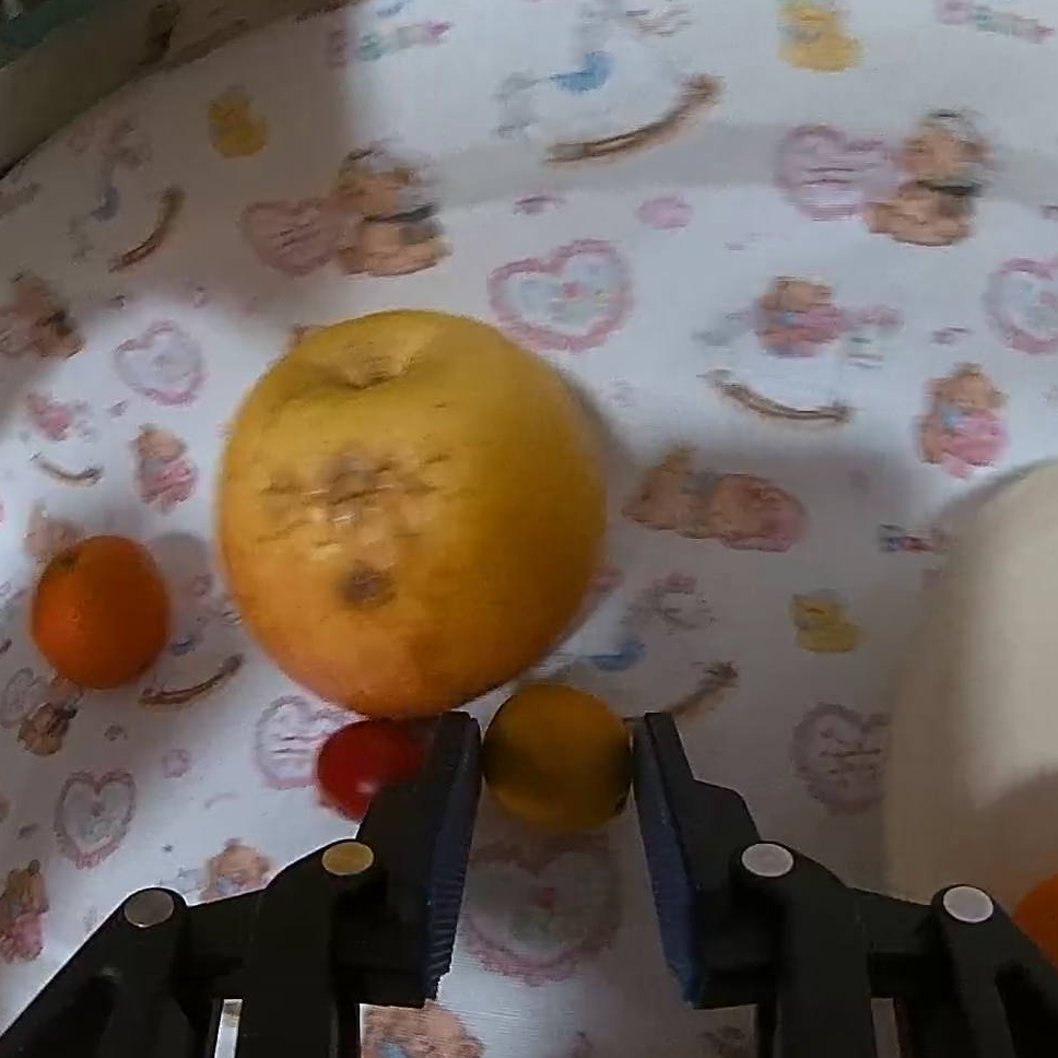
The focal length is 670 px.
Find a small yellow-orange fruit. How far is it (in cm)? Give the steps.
Location: (557, 753)
Edges: (544, 830), (570, 686)
Apparent size = √((570 − 544)² + (830 − 686)²) = 146 px
True size ≈ 2.9 cm
Depth = focal length × true size ÷ apparent size = 670 × 2.9 ÷ 146 = 13.3 cm
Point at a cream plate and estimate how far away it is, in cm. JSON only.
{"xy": [1049, 696], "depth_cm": 11.8}
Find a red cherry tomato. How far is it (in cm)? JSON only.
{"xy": [366, 764], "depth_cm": 13.4}
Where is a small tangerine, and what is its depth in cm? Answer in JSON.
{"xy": [101, 611], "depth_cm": 16.1}
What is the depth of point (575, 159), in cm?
13.1
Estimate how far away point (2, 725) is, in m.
0.177
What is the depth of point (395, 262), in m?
0.157
